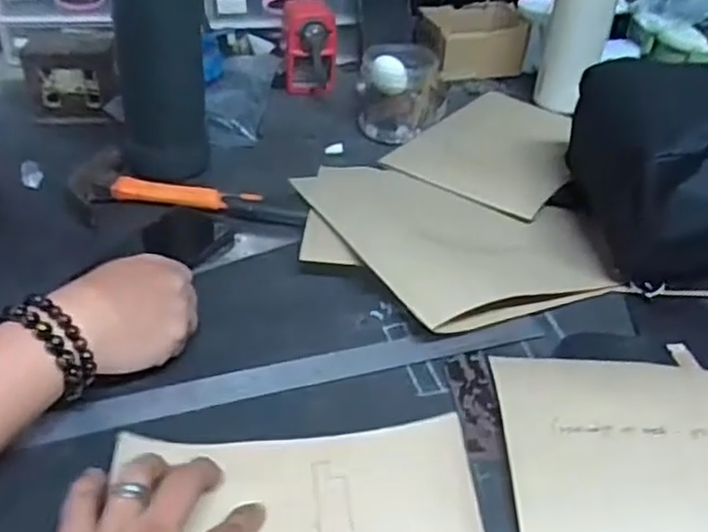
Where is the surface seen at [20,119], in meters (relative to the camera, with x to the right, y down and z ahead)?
(-0.437, -0.192, 0.878)

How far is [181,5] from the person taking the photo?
2.253 ft

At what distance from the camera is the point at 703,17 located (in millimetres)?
1014

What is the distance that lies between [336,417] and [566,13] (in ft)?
2.26

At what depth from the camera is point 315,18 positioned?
920mm

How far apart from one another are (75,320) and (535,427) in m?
0.33

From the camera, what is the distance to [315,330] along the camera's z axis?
57.3cm

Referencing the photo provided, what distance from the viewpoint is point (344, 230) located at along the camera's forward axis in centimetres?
65.8

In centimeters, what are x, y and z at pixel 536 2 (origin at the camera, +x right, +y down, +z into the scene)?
(28.4, -41.1, 104.8)

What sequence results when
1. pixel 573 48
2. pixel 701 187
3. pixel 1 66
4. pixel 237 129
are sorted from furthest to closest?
1. pixel 1 66
2. pixel 573 48
3. pixel 237 129
4. pixel 701 187

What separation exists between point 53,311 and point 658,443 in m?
0.43

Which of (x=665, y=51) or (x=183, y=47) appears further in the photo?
(x=665, y=51)

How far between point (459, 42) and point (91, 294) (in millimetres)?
741

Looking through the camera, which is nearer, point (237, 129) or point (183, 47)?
point (183, 47)

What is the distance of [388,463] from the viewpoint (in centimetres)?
45.4

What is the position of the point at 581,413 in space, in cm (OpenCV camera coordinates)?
(16.7, 10.8, 49.2)

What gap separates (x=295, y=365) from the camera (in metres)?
0.54

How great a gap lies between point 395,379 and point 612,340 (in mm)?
192

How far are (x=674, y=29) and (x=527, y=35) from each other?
227 mm

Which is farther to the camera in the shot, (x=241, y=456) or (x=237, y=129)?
(x=237, y=129)

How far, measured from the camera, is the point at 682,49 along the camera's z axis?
101.4 cm

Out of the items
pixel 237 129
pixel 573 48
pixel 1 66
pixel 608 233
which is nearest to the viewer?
pixel 608 233

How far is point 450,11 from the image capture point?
1110 millimetres
